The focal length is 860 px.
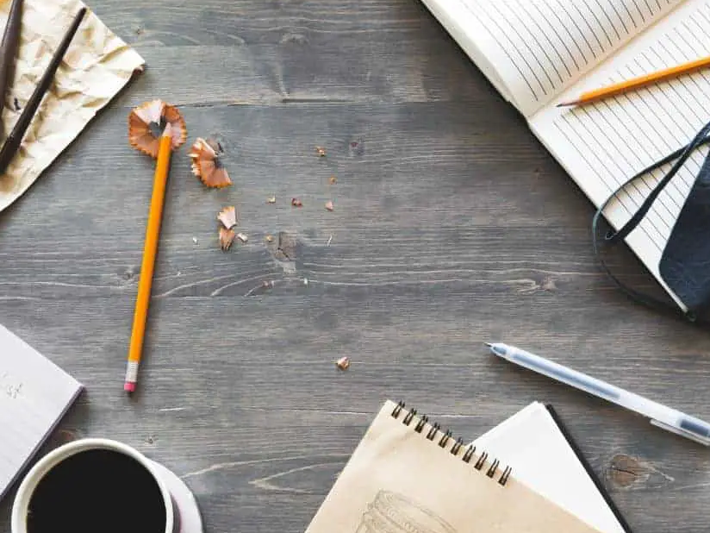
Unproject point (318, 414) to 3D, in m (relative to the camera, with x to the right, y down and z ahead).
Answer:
(-0.03, 0.13, 0.77)

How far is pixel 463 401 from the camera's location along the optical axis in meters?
0.76

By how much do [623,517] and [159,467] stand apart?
40 centimetres

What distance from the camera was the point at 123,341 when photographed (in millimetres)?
794

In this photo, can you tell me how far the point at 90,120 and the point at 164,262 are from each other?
155mm

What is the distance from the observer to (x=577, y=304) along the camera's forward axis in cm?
76

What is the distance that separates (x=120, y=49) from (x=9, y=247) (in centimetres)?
21

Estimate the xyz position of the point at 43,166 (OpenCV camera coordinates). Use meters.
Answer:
(-0.29, -0.09, 0.81)

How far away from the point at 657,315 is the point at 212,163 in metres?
0.43

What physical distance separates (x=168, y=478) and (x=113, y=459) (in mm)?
87

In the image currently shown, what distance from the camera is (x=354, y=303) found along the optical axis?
78 centimetres

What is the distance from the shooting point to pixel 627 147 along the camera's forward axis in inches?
29.7

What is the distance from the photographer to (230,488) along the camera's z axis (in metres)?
0.76

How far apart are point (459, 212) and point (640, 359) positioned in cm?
21

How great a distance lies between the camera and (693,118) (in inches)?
29.6

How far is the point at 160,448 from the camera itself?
0.77 meters

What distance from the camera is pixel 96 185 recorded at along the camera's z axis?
81cm

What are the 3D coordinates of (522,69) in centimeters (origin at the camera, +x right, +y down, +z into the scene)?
(15, -17, 75)
